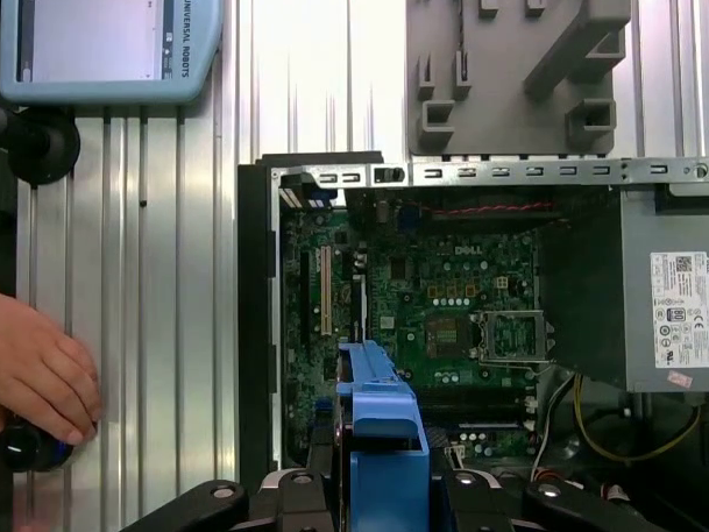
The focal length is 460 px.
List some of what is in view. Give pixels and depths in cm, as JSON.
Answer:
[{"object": "motherboard", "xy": [441, 299], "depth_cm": 44.7}, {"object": "counter", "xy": [163, 277], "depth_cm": 47.9}]

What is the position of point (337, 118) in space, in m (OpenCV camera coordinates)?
(-0.018, -0.155, 0.485)

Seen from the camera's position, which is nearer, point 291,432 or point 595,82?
point 291,432

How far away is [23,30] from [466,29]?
1.491 ft

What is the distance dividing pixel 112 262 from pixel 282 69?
0.894 ft

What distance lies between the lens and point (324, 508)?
96 millimetres

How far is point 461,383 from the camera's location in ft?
1.475

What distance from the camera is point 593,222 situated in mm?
353

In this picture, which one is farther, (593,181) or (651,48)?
(651,48)

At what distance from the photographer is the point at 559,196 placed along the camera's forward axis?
32.0 cm

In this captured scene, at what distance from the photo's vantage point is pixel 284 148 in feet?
1.590

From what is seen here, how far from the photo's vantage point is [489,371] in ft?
1.476

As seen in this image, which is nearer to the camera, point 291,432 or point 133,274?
point 291,432

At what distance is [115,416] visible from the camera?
47.2cm

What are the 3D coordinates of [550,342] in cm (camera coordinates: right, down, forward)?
(17.9, 7.0, 42.4)

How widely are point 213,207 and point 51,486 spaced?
33.7 cm

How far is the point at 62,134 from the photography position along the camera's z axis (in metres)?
0.480

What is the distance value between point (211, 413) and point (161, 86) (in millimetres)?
333
